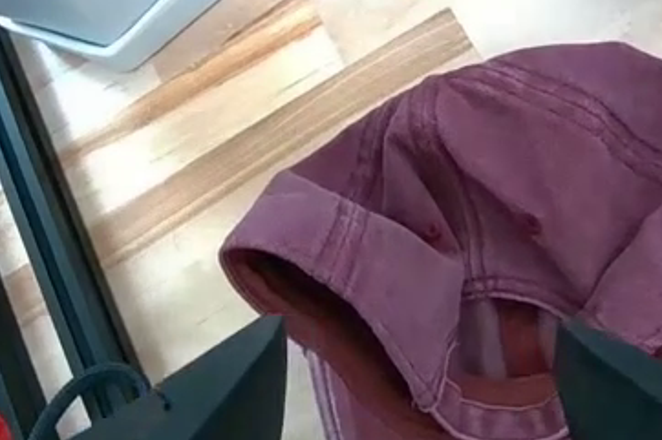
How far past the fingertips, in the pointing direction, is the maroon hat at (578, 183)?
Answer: 3.9 in forward.
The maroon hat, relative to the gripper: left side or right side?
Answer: Confirmed: right.
